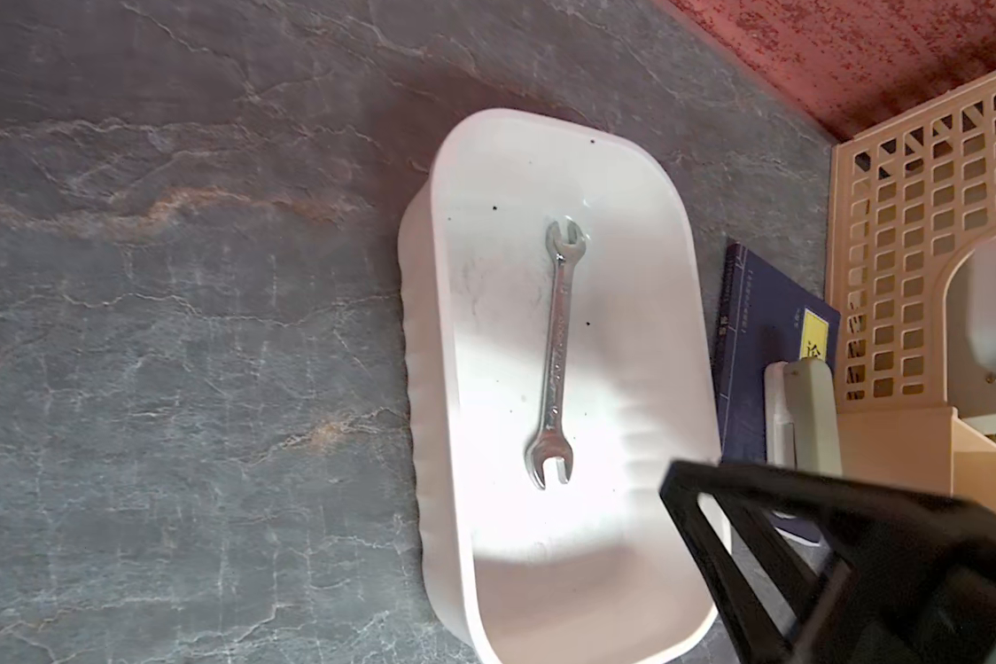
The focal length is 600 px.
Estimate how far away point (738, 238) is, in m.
0.474
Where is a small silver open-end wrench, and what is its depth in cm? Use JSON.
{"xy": [566, 244], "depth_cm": 36.3}
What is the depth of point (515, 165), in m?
0.323
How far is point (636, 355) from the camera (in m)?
0.377
